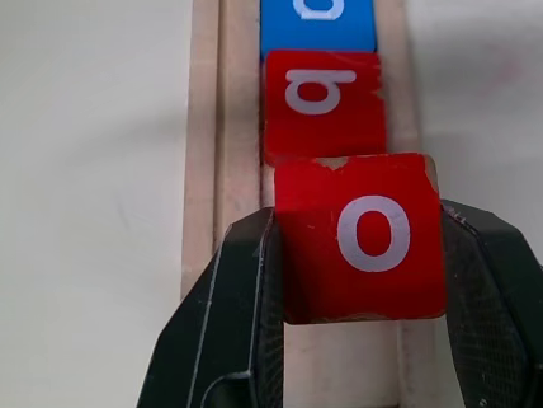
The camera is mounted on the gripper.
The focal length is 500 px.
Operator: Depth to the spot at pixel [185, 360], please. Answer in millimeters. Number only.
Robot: 63
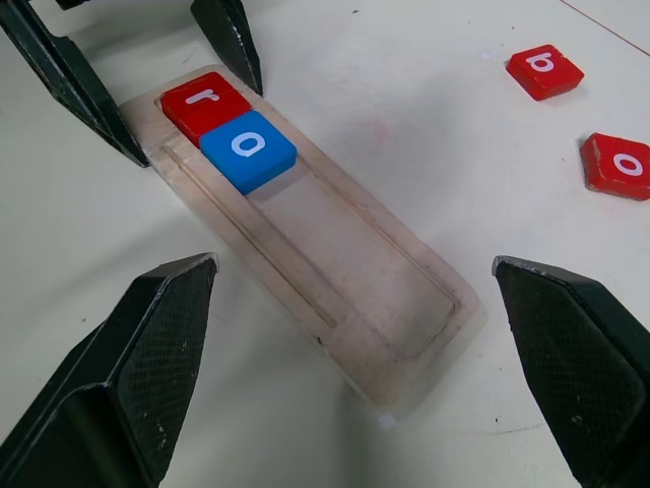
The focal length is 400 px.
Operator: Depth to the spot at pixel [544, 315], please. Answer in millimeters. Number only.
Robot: 80
